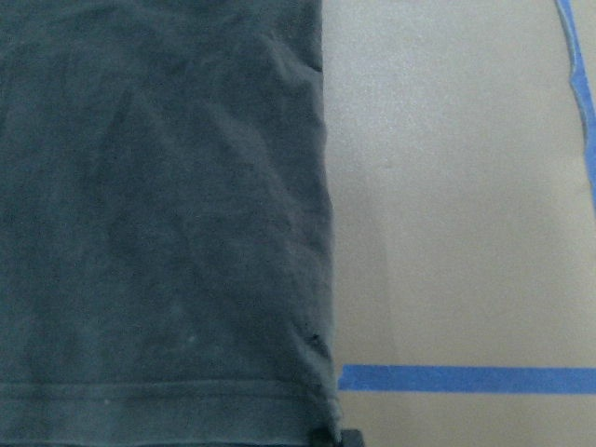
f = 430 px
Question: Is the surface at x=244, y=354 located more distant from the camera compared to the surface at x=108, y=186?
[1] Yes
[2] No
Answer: 2

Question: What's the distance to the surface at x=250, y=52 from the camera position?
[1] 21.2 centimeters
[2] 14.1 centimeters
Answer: 1

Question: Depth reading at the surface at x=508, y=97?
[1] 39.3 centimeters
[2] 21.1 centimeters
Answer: 2

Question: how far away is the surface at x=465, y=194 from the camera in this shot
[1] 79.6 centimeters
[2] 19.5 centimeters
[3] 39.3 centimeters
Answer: 2

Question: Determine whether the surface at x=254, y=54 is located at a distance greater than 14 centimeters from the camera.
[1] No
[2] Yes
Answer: 2

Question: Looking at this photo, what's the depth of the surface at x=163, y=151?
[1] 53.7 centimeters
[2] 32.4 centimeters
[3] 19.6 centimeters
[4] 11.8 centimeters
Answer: 3

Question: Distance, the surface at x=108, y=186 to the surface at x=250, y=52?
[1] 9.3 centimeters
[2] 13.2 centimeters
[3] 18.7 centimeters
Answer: 1

